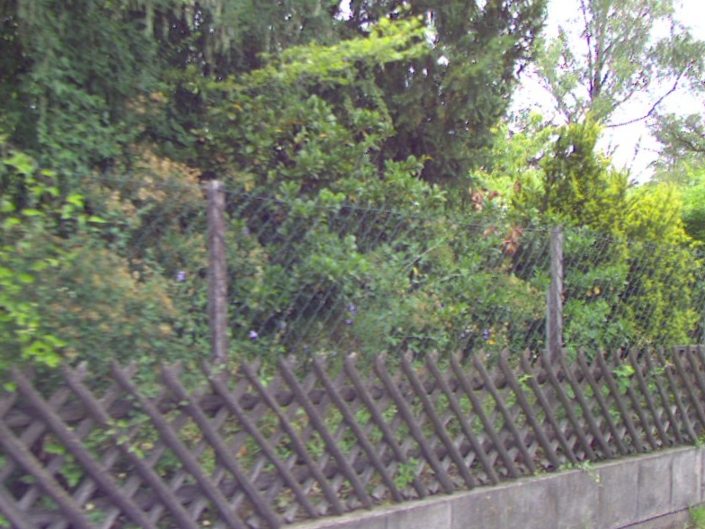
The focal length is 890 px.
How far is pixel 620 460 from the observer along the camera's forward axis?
18.6 feet

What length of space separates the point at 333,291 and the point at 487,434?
1.08m

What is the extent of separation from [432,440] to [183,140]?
88.2 inches

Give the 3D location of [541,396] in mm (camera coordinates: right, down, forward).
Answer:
(1034, 717, 5167)

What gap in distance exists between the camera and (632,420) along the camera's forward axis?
5971 millimetres

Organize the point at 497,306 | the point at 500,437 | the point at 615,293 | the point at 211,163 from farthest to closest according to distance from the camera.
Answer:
the point at 615,293
the point at 497,306
the point at 211,163
the point at 500,437

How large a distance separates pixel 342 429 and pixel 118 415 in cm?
184

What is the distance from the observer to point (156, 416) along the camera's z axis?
10.4 feet

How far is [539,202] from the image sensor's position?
26.8ft

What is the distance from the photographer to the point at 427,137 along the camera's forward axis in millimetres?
7009

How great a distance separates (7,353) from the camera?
9.33 feet

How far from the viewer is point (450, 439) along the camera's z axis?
449 cm

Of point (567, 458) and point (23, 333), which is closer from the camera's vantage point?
point (23, 333)

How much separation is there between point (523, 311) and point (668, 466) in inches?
52.4

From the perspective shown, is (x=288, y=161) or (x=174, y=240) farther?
(x=288, y=161)

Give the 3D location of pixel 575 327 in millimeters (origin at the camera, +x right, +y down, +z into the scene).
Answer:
(1445, 416, 6210)

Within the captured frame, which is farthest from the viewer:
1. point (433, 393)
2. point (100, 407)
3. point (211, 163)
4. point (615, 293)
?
point (615, 293)

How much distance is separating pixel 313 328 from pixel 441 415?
92 cm

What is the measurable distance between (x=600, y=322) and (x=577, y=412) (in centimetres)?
177

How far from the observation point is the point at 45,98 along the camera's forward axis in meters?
4.13

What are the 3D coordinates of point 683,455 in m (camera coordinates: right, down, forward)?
(2.20, 1.26, 6.36)

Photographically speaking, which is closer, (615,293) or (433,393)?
(433,393)

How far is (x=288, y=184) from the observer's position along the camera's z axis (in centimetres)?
522
